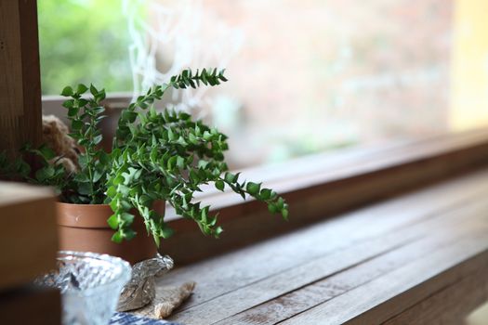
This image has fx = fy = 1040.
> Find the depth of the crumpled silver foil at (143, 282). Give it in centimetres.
110.6 cm
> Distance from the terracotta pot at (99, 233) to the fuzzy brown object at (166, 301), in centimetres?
13.7 cm
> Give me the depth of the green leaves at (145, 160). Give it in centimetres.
100.3 cm
